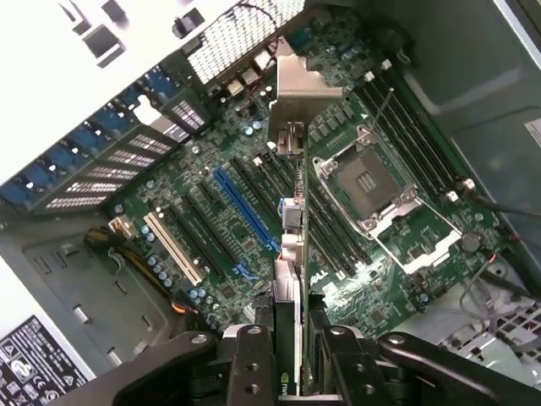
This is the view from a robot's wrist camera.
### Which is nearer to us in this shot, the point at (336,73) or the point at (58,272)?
The point at (58,272)

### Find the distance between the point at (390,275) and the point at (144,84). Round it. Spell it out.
Twenty-nine centimetres

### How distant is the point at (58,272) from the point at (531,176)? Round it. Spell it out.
Thirty-seven centimetres

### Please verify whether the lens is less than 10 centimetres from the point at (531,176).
No

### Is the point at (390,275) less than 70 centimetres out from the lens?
Yes

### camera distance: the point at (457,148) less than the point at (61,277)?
No

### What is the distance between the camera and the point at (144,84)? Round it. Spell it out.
Twenty-two centimetres

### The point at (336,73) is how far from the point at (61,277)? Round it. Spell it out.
Thirty centimetres

